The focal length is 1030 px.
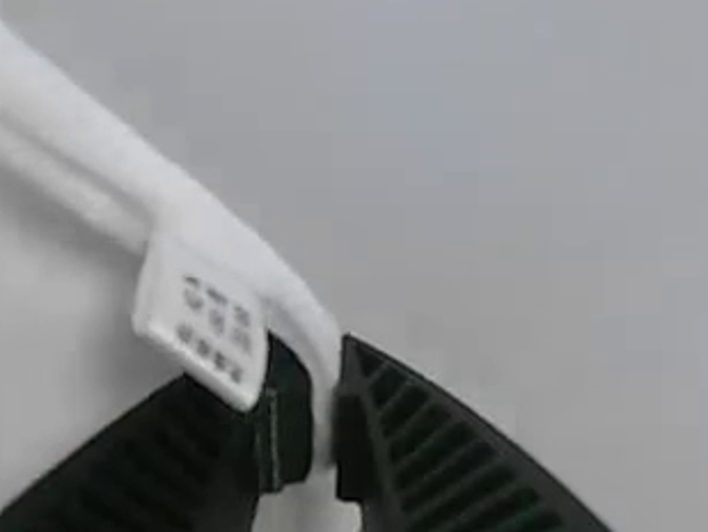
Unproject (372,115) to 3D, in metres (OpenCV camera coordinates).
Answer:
(0.010, -0.087, 0.591)

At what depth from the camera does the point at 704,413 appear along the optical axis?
0.631 meters

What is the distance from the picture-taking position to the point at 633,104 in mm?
550

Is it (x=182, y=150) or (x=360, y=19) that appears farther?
(x=182, y=150)

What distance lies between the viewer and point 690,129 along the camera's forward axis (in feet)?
1.793

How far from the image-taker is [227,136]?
1.994ft

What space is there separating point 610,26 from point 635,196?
101 mm

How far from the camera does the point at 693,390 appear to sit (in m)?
0.626

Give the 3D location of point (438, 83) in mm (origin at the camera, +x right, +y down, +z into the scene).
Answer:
(48, -102, 572)

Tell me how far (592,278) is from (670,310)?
49 millimetres

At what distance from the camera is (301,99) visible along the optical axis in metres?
0.586

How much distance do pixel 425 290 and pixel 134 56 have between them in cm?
24.0

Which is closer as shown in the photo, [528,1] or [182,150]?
[528,1]

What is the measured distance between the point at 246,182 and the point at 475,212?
0.465 ft

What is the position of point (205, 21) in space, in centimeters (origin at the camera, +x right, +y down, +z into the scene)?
(-8.1, -13.2, 55.2)

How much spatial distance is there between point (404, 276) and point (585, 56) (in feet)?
0.655

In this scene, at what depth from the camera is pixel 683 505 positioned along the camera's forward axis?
0.642 meters

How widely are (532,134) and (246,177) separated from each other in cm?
17.6

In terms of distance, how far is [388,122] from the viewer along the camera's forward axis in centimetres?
59.3

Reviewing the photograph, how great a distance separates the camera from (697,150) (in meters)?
0.552
